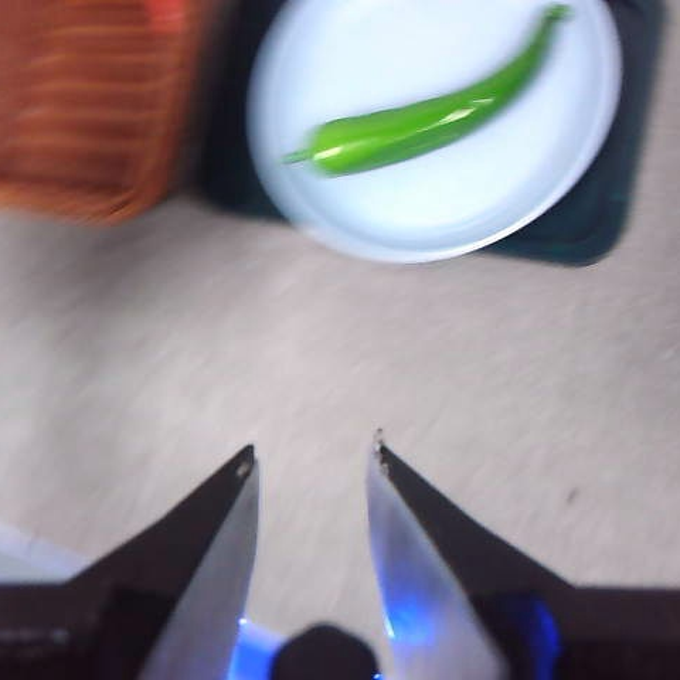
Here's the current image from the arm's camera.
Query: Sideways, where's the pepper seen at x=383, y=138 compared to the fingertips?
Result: Right 4.0 centimeters.
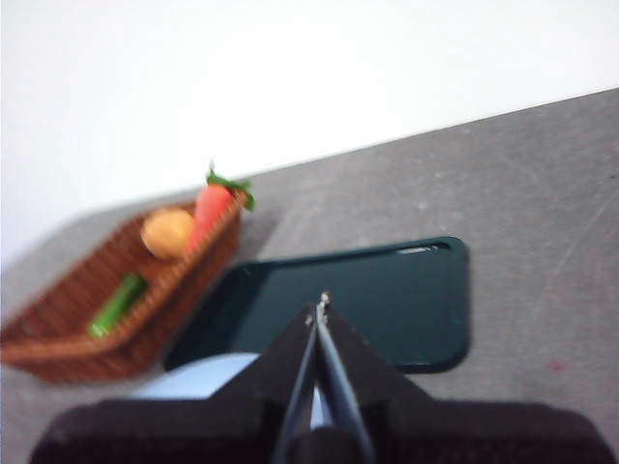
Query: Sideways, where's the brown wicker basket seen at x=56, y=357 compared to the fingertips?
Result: Left 21.4 centimeters.
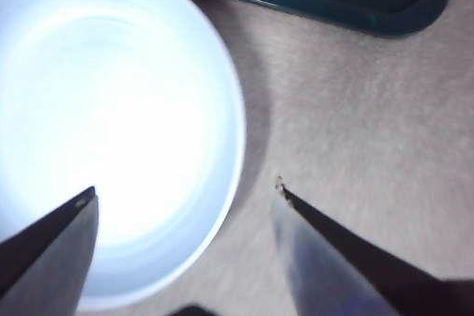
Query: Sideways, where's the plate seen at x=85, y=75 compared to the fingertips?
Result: Left 6.4 centimeters.
